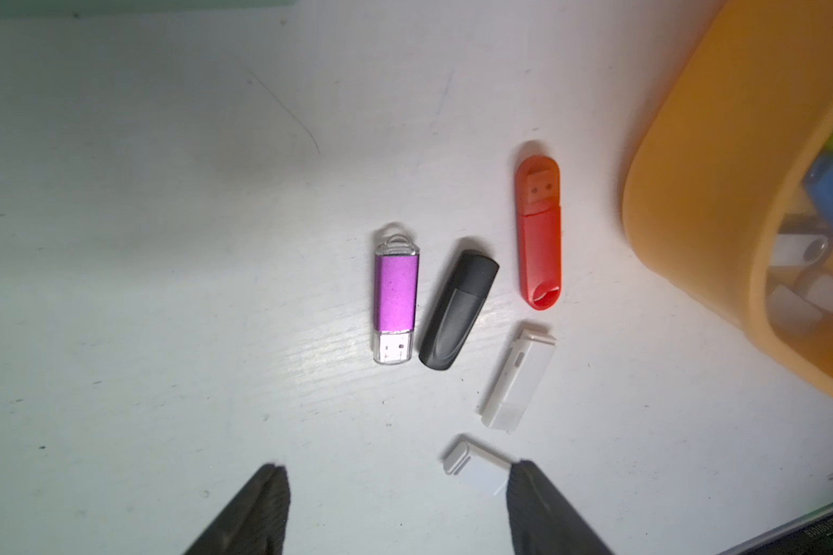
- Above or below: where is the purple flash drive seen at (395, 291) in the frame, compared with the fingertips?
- Above.
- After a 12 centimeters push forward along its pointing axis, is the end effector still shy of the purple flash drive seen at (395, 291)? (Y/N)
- N.
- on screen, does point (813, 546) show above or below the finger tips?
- Below.
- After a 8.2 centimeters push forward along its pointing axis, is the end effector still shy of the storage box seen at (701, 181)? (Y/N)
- N.
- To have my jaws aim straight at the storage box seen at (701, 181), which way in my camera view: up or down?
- Up.
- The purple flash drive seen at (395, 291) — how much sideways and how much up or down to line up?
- 0.3 centimeters left, then 1.8 centimeters up.
